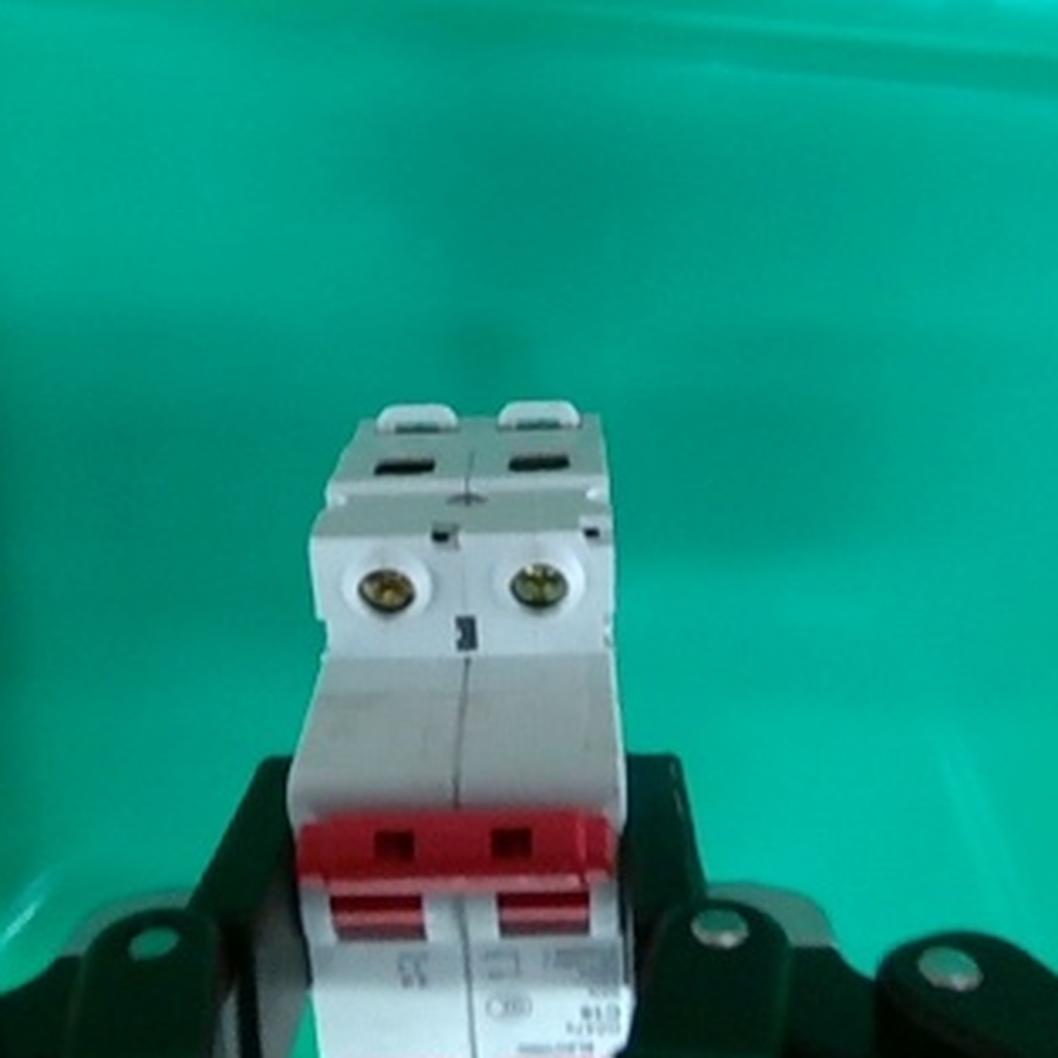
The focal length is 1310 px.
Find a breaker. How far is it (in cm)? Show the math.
Pixel: (459, 773)
Edge pixels: (299, 752), (623, 741)
Size in pixels = sqrt((623 - 299)^2 + (752 - 741)^2) = 324 px
Physical size ≈ 3.6 cm
Distance = focal length * physical size / size in pixels = 1310 * 3.6 / 324 = 14.6 cm
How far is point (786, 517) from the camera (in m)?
0.255
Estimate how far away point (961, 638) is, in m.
0.263
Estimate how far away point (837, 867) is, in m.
0.287
